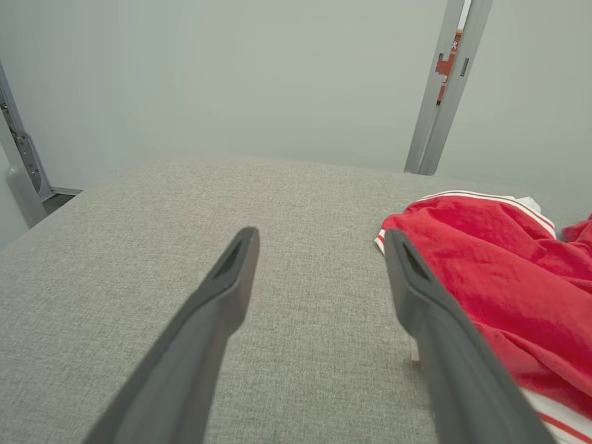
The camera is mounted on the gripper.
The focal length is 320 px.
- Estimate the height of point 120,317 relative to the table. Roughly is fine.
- 0 centimeters.
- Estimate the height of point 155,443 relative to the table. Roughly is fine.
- 12 centimeters.
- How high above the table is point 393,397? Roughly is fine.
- 0 centimeters.
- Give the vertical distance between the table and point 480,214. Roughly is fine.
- 4 centimeters.
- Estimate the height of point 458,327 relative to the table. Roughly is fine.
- 13 centimeters.
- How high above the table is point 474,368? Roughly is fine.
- 13 centimeters.
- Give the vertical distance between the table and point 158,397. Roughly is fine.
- 13 centimeters.
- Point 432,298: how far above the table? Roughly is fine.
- 13 centimeters.
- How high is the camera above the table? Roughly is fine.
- 19 centimeters.
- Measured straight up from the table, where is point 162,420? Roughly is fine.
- 12 centimeters.
